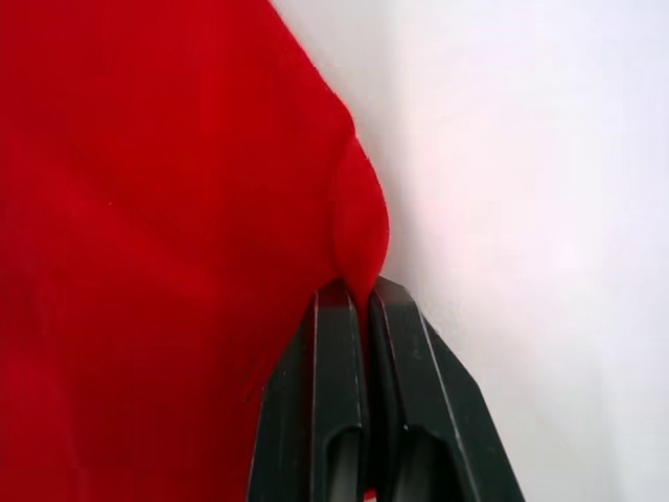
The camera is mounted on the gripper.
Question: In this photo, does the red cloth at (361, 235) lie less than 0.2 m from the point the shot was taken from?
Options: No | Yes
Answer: Yes

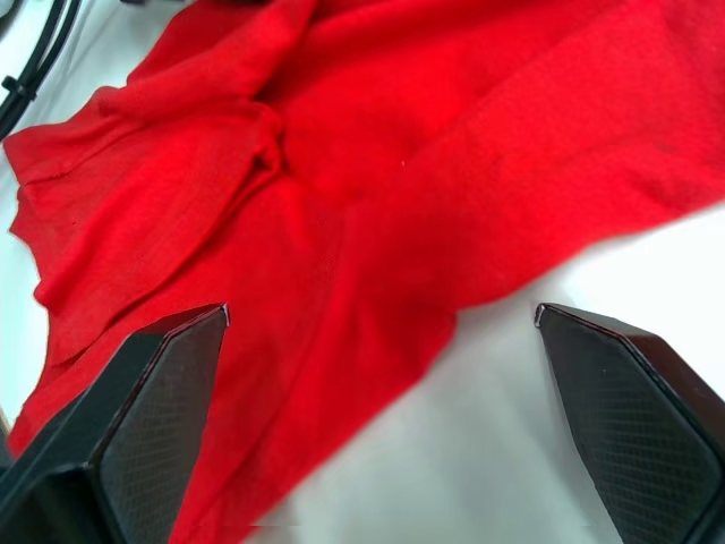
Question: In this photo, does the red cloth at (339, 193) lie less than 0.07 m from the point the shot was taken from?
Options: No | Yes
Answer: No

